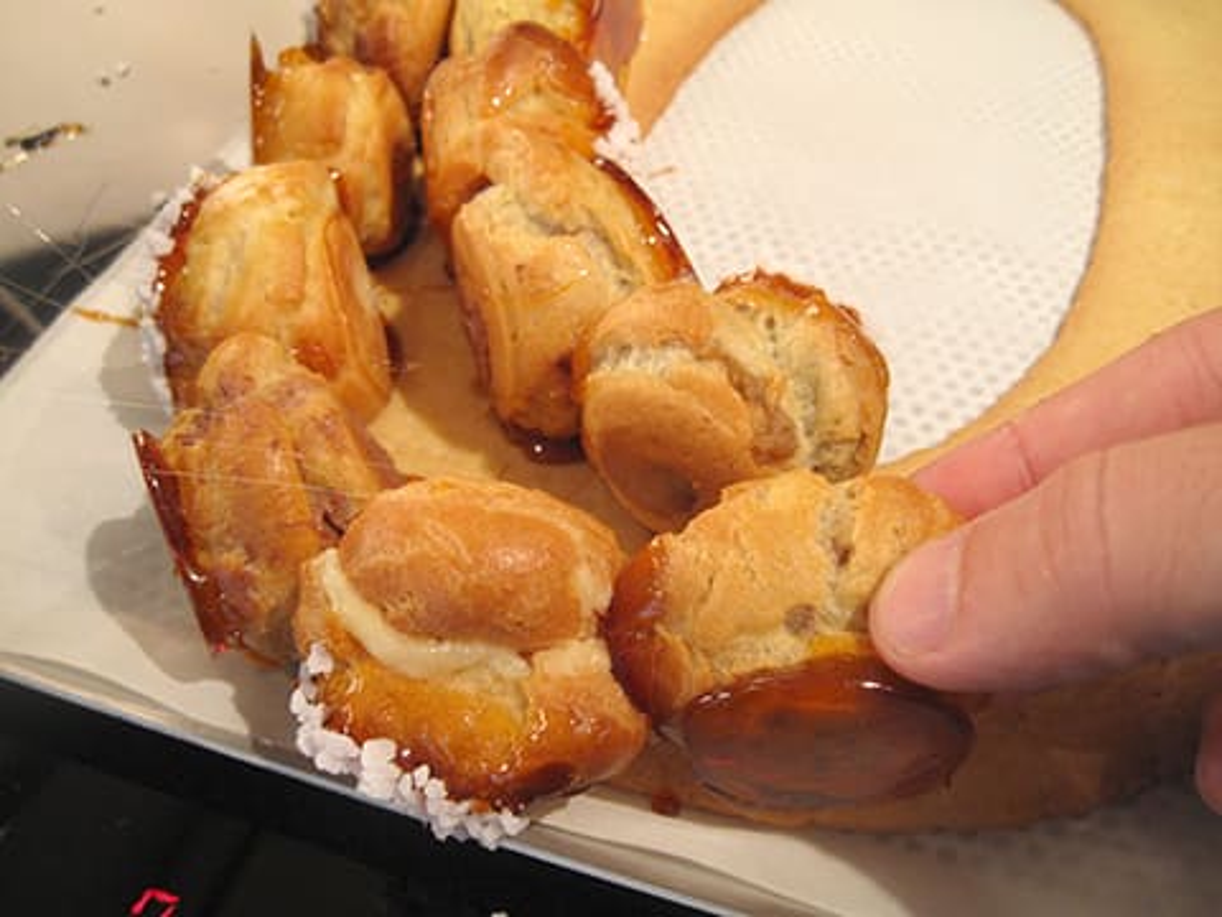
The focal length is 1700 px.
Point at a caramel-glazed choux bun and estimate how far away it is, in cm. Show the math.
Position in the image: (785, 645)
Edge pixels: (726, 492), (854, 803)
Size in the image = sqrt((854 - 726)**2 + (803 - 492)**2) = 336 px
Physical size ~ 3.9 cm
Distance from the camera = focal length * physical size / size in the image = 1700 * 3.9 / 336 = 19.7 cm
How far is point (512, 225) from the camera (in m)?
0.243
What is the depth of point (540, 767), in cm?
20.2
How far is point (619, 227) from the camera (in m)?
0.243
